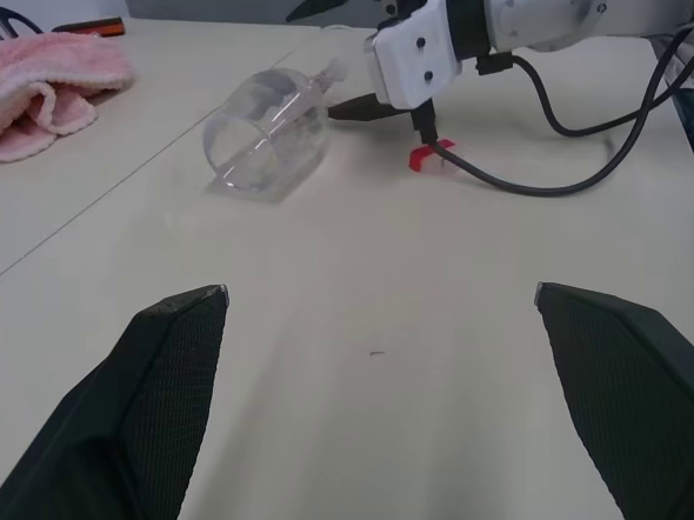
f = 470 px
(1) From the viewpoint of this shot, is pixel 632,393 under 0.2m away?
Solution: Yes
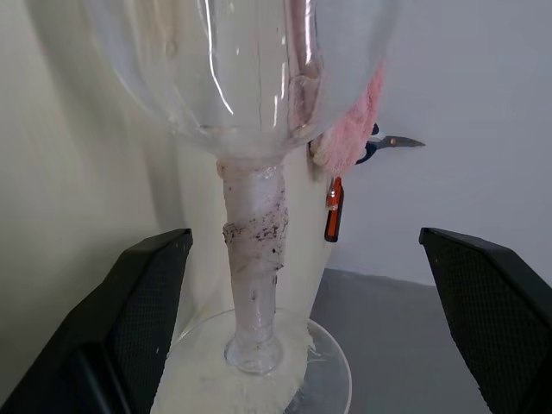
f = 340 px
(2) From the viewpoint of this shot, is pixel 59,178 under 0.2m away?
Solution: Yes
